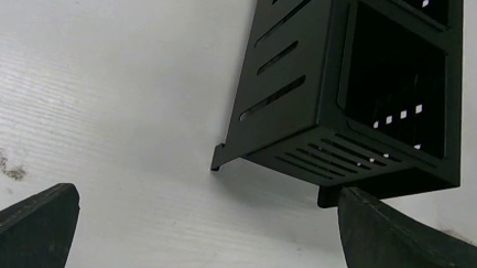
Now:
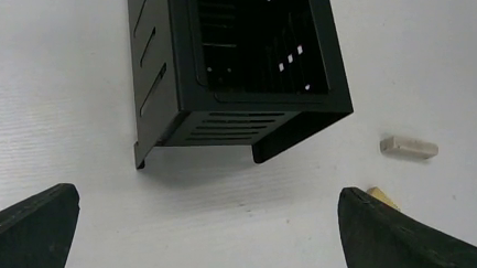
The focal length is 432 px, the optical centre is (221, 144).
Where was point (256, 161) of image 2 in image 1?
[319, 205]
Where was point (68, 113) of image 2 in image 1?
[167, 93]
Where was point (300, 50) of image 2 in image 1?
[419, 109]
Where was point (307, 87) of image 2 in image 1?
[418, 147]
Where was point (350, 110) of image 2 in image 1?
[457, 183]
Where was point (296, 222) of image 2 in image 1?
out of view
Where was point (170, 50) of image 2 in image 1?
[317, 64]
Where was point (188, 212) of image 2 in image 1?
[244, 229]
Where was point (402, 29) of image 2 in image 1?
out of view
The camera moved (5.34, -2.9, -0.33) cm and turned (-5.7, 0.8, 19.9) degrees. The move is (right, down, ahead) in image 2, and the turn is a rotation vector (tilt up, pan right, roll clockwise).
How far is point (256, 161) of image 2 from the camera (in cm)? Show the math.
In image 1: (319, 205)
Lens distortion: small
With the camera's turn undone = (319, 205) rotated by (5.7, -0.8, -19.9) degrees = (320, 127)
Shift in x = 320 - 256 = 64 px
Pixels from centre = 320 - 221 = 99 px
Depth = (focal length * move right - pixels from centre * move ahead) / shift = (432 * 5.34 - 99 * (-0.33)) / 64 = (2306.88 - (-32.67)) / 64 = 2339.55 / 64 = 36.6 cm
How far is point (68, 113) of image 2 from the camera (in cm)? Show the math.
In image 1: (167, 93)
Lens distortion: small
With the camera's turn undone = (167, 93) rotated by (5.7, -0.8, -19.9) degrees = (138, 73)
Shift in x = 138 - 68 = 70 px
Pixels from centre = 138 - 221 = -83 px
Depth = (focal length * move right - pixels from centre * move ahead) / shift = (432 * 5.34 - (-83) * (-0.33)) / 70 = (2306.88 - 27.39) / 70 = 2279.49 / 70 = 32.6 cm
